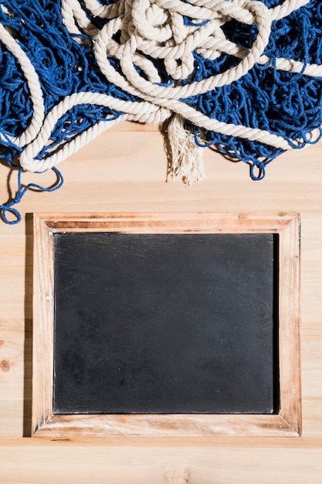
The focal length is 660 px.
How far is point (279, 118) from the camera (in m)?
0.68
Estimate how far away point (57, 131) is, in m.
0.68
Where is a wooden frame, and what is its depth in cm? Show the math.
Location: (168, 421)
Endpoints: (34, 328), (298, 331)
Span in the image = √((298 − 34)² + (331 − 328)²) = 264 px
Actual span ≈ 27.6 cm
Distance = focal length × actual span ÷ span in the image = 660 × 27.6 ÷ 264 = 69.0 cm
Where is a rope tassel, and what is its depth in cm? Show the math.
Location: (184, 151)
Endpoints: (174, 115), (193, 182)
Span in the image = √((193 − 174)² + (182 − 115)²) = 70 px
Actual span ≈ 7.2 cm
Distance = focal length × actual span ÷ span in the image = 660 × 7.2 ÷ 70 = 67.9 cm
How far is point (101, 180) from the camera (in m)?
0.70
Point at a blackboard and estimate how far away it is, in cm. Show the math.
Location: (166, 325)
Endpoints: (34, 325), (298, 323)
Span in the image = √((298 − 34)² + (325 − 323)²) = 264 px
Actual span ≈ 27.7 cm
Distance = focal length × actual span ÷ span in the image = 660 × 27.7 ÷ 264 = 69.2 cm
